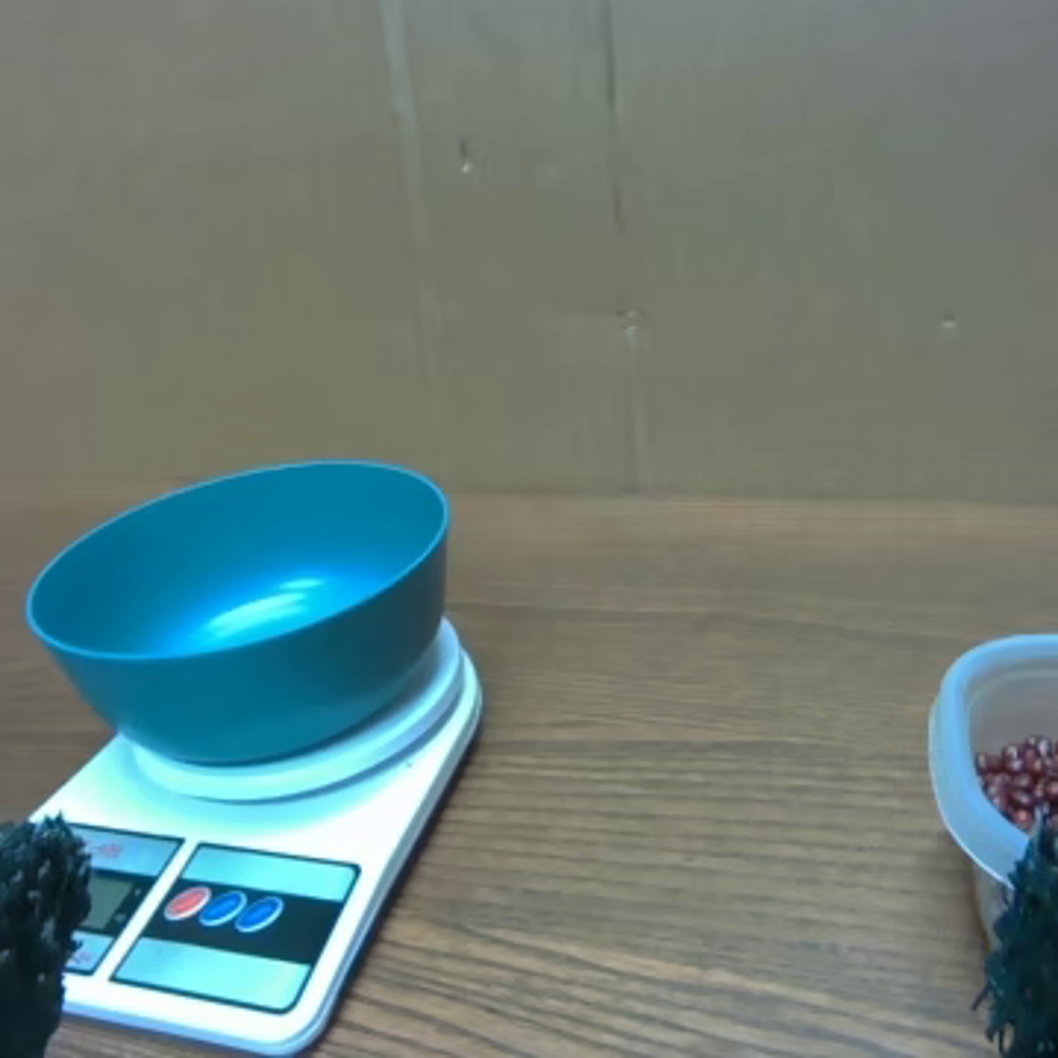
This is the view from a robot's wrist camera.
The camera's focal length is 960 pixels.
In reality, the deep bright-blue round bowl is 13.9 cm wide.
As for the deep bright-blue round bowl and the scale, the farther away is the deep bright-blue round bowl.
